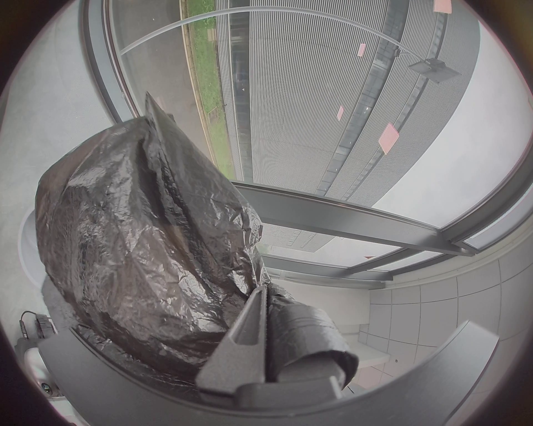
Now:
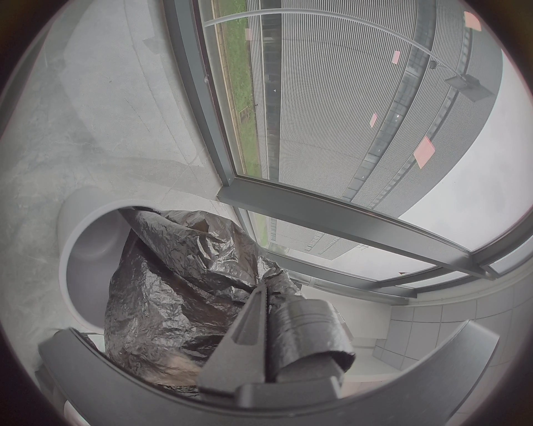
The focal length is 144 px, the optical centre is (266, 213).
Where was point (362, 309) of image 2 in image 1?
[340, 296]
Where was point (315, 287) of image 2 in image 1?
[286, 279]
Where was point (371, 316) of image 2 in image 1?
[350, 303]
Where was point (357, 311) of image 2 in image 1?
[335, 299]
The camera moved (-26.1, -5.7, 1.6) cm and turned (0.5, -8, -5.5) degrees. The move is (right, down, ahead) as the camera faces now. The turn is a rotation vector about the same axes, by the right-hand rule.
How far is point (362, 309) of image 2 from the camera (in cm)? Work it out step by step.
Match in image 1: (340, 296)
Lens distortion: too large to triangulate
Estimated depth ≈ 207.6 cm
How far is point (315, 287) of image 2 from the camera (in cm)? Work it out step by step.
Match in image 1: (286, 279)
Lens distortion: too large to triangulate
Estimated depth ≈ 216.9 cm
